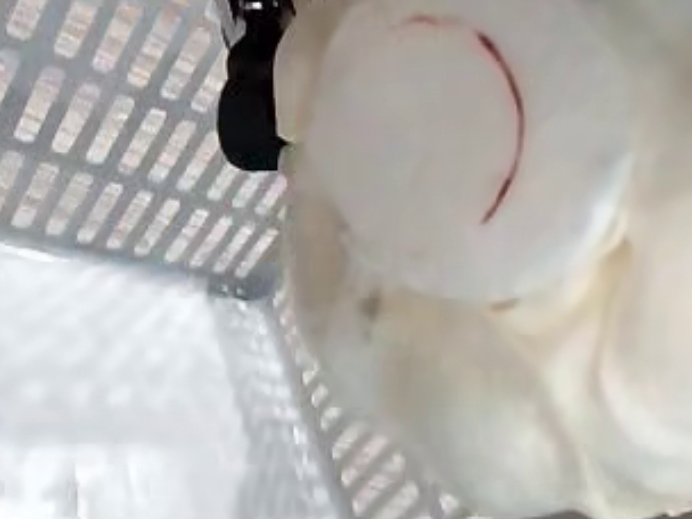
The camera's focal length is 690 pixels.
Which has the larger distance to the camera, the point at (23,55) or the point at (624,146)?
The point at (23,55).
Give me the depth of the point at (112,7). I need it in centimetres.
Approximately 26.4 cm.
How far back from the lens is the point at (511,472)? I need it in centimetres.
Approximately 7.6 cm.
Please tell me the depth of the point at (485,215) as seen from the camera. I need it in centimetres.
Approximately 7.3 cm.
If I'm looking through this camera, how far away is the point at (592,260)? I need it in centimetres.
Approximately 6.9 cm.
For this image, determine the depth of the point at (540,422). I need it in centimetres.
Approximately 7.4 cm.
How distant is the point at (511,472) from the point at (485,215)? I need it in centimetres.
Approximately 2.8 cm.
